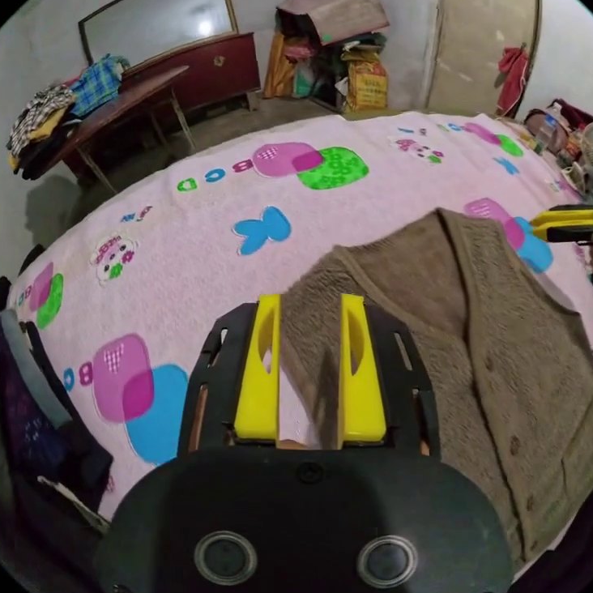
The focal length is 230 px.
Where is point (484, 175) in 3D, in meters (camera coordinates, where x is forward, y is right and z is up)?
(0.358, 0.419, 0.273)

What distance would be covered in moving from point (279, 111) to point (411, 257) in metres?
2.58

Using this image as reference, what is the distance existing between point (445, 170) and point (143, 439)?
2.217ft

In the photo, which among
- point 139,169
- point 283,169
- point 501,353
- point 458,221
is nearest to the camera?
point 501,353

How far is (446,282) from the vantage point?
0.24m

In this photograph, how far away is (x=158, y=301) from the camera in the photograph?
0.29m

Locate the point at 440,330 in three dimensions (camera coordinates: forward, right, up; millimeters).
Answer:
(219, 158, -36)

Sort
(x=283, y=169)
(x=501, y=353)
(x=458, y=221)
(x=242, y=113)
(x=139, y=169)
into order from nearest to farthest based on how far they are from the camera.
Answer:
(x=501, y=353) < (x=458, y=221) < (x=283, y=169) < (x=139, y=169) < (x=242, y=113)

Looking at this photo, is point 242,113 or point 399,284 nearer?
point 399,284

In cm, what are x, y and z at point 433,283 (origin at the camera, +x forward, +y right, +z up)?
(24.7, 16.5, 1.7)

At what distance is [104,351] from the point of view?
0.873 feet

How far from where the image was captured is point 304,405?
22.3cm

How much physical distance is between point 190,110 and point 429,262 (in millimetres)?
2810

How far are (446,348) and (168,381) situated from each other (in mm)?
324

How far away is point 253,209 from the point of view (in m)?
0.34

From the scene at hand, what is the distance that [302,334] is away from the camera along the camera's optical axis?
9.85 inches

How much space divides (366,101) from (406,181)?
202.2 cm

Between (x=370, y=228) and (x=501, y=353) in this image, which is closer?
(x=501, y=353)

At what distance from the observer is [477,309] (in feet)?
0.73

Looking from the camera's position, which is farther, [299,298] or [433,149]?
[433,149]

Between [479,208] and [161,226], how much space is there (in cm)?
57.1

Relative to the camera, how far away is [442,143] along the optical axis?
0.41 meters

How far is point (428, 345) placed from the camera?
0.691ft
